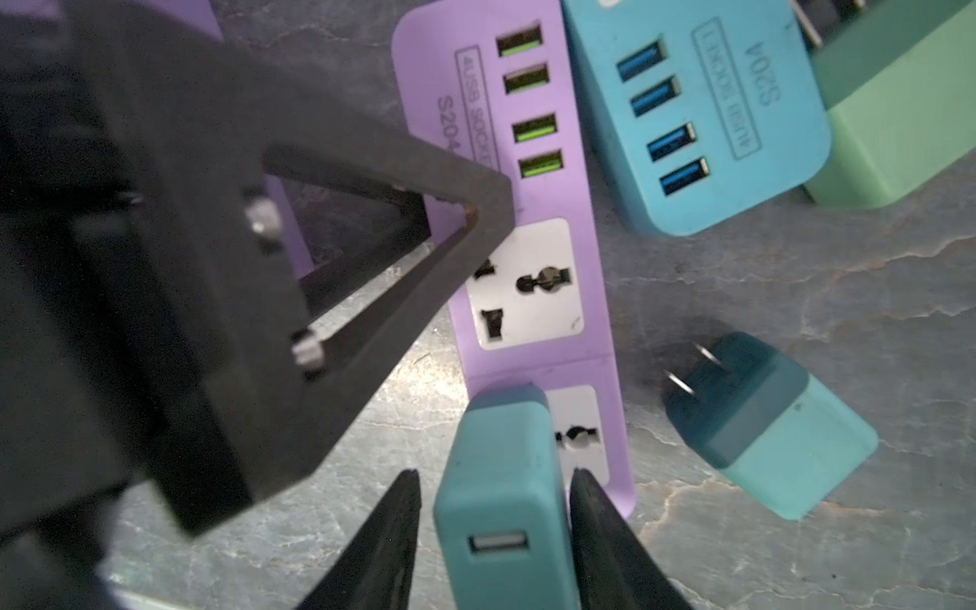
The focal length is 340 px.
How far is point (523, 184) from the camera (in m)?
0.100
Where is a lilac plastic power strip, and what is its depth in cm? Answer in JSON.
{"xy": [455, 74], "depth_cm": 9.7}
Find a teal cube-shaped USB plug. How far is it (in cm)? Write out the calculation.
Pixel: (757, 416)
Opposite edges: (721, 472), (808, 372)
Size in pixels = sqrt((808 - 721)^2 + (472 - 372)^2) = 133 px
Actual size: about 3.9 cm
Depth = focal length * actual size / size in pixels = 340 * 3.9 / 133 = 10.0 cm
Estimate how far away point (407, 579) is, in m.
0.085
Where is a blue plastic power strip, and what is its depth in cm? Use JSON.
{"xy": [699, 96], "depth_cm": 9.1}
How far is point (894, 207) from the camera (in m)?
0.117
